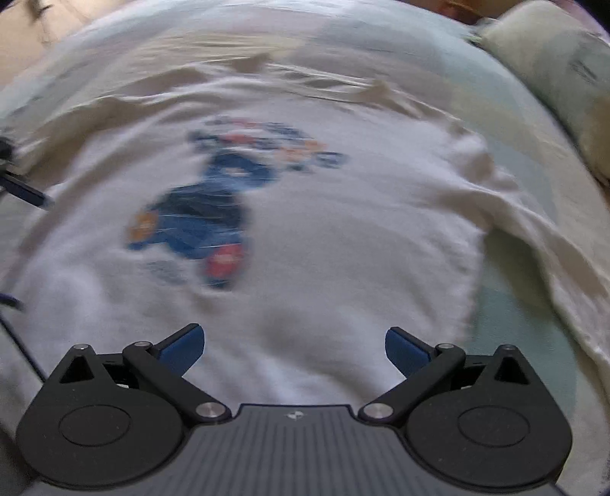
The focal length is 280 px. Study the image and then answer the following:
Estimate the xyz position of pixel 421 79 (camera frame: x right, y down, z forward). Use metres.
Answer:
(0.192, -0.272, 0.335)

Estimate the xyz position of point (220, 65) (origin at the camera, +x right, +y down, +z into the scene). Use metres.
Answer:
(-0.102, -0.270, 0.317)

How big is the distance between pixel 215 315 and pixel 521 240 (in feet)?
0.921

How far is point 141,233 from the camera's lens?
19.9cm

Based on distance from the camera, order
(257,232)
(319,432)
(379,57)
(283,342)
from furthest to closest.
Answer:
1. (379,57)
2. (257,232)
3. (283,342)
4. (319,432)

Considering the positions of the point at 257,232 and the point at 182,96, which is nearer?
the point at 257,232

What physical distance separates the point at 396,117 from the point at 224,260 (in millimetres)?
244

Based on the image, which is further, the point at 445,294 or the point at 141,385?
the point at 445,294

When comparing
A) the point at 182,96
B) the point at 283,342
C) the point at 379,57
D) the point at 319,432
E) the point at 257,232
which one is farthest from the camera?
the point at 379,57

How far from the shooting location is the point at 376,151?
24.6 cm

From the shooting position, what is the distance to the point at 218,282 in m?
0.185

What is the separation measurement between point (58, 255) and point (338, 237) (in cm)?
24.2

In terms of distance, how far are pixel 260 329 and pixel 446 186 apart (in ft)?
0.664

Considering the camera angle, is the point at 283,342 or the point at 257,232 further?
the point at 257,232

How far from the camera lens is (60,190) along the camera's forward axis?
8.54 inches

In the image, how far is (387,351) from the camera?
0.417 feet

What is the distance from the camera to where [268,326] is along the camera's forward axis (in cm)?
17.3

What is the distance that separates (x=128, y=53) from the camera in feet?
1.231

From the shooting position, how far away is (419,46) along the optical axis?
42.0cm

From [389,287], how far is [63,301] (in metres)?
0.251

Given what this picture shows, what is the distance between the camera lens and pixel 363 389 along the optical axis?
157mm

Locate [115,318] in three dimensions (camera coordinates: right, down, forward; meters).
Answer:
(-0.126, 0.041, 0.169)

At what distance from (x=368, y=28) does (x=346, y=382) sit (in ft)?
2.142
